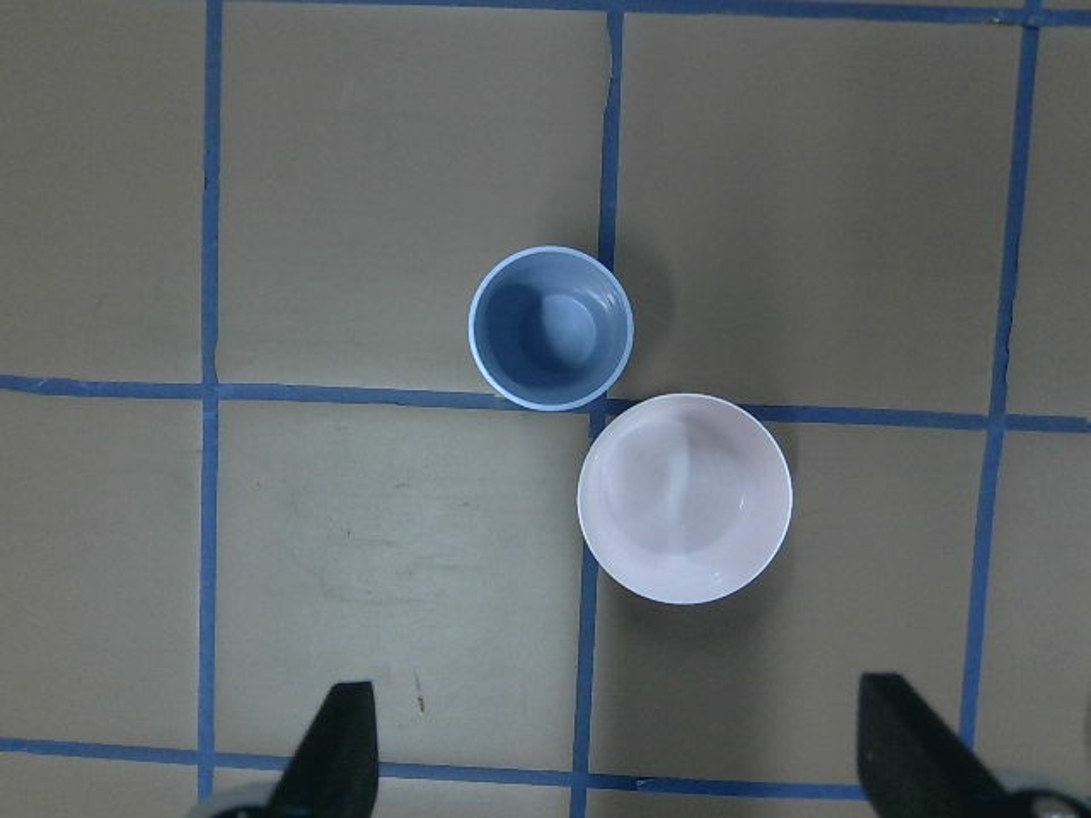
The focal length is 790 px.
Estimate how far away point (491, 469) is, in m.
0.49
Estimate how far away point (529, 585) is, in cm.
49.3
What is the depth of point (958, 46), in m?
0.46
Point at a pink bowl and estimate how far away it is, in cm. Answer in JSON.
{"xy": [684, 498], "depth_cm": 48.3}
